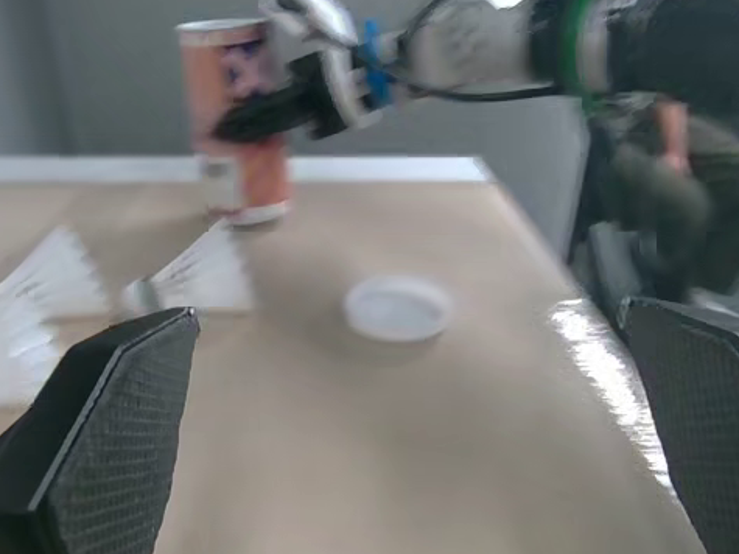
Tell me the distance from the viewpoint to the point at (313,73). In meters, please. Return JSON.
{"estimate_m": 0.441}
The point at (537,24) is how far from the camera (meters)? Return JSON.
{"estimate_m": 0.376}
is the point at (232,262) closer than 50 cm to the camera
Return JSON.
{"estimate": true}
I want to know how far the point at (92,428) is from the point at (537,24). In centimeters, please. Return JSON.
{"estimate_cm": 37.9}
